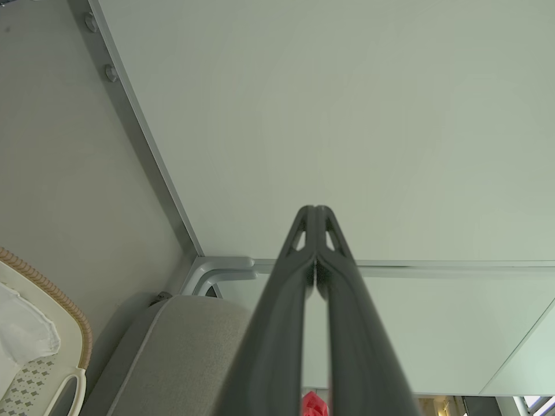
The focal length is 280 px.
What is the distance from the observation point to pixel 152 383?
54.0cm

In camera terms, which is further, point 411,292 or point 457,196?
point 411,292

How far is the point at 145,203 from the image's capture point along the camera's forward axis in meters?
0.783

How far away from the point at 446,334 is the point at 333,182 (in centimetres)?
77.3

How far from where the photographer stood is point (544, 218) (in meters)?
0.618

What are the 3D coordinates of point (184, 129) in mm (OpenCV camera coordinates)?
(-208, -178, 653)

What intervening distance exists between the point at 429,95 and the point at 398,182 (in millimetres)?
207

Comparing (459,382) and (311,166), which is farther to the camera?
(459,382)

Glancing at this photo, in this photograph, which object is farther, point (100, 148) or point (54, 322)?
point (100, 148)

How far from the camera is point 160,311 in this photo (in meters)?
0.661

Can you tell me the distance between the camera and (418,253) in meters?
0.774

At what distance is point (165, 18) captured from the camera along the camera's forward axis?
51.1 cm

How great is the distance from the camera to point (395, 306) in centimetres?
92.2

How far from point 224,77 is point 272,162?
206 millimetres

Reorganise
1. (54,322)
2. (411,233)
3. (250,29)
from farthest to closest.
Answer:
(411,233), (250,29), (54,322)

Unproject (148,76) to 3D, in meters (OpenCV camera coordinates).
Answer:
(-0.261, -0.268, 0.589)

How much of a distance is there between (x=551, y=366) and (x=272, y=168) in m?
1.396

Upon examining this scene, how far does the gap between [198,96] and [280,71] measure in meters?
0.184

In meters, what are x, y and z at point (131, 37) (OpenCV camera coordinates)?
(-0.276, -0.324, 0.544)

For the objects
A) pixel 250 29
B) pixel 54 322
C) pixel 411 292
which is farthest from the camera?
pixel 411 292

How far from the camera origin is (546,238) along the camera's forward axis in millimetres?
656

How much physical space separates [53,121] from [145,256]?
1.253 ft

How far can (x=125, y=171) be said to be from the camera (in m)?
0.709
